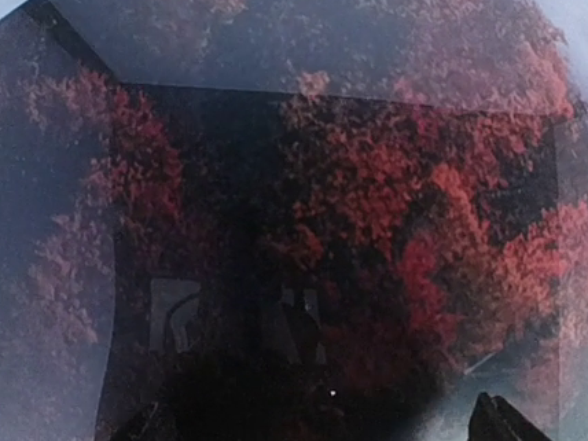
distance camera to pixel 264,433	10.1 cm
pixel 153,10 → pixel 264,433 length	10.3 cm
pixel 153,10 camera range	10.3 cm
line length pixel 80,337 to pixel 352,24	9.9 cm
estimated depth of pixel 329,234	10.5 cm
